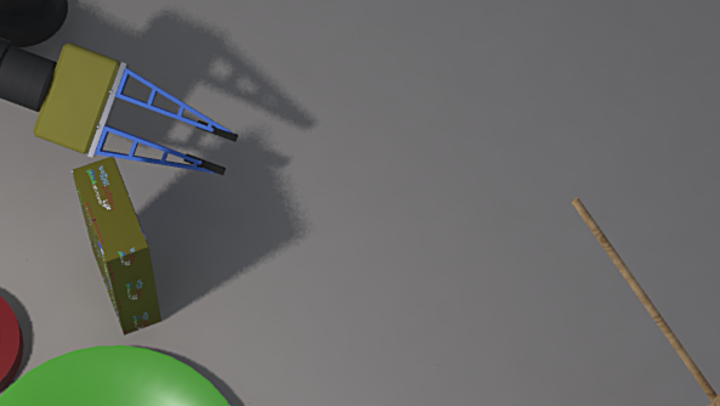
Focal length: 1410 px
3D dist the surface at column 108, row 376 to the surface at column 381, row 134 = 0.37 m
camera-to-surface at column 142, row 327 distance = 1.32 m
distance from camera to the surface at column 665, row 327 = 1.08 m
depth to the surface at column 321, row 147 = 1.42 m
